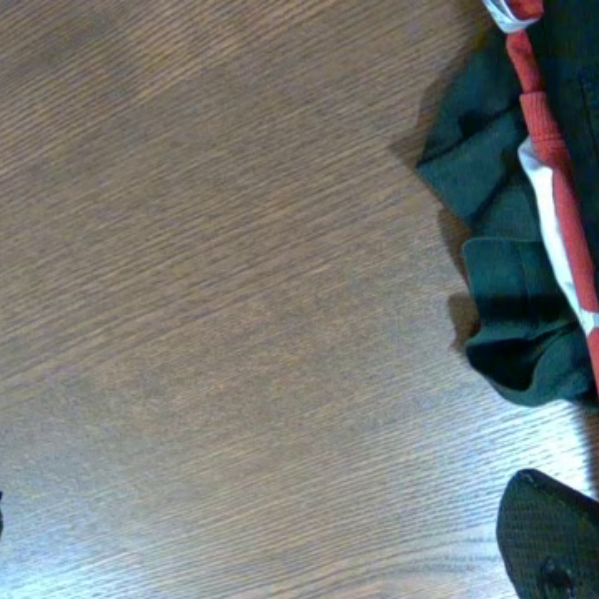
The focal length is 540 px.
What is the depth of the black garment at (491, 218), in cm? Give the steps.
Actual size ~ 14.6 cm
Endpoints: (456, 81), (540, 403)
Size in pixels = sqrt((540 - 456)**2 + (403 - 81)**2) = 333 px
Depth = focal length * actual size / size in pixels = 540 * 14.6 / 333 = 23.7 cm
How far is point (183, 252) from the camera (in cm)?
26.4
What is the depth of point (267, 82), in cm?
24.8
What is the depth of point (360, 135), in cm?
24.6
